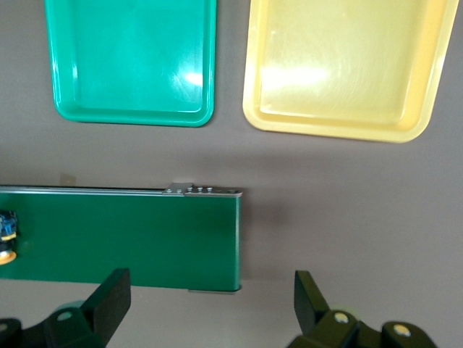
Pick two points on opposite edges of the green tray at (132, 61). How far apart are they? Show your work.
Real span: about 25.1 cm
Edge pixels: (51, 63), (214, 63)
Apparent span = 214 - 51 = 163 px
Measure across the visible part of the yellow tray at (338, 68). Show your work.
Real span: about 27.2 cm
Edge pixels: (246, 56), (440, 72)
Apparent span = sqrt((440 - 246)^2 + (72 - 56)^2) = 195 px
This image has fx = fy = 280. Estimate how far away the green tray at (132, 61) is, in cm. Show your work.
Distance from the camera = focal length * real span / apparent span = 280 * 25.1 / 163 = 43.1 cm
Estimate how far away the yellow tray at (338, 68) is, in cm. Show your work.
Distance from the camera = focal length * real span / apparent span = 280 * 27.2 / 195 = 39.1 cm
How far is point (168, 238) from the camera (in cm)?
41.8
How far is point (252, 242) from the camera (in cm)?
48.0
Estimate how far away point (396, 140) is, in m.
0.411
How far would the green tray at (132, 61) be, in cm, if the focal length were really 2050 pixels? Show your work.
Distance from the camera = focal length * real span / apparent span = 2050 * 25.1 / 163 = 315.7 cm
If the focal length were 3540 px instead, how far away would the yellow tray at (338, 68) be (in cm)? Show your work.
Distance from the camera = focal length * real span / apparent span = 3540 * 27.2 / 195 = 493.8 cm
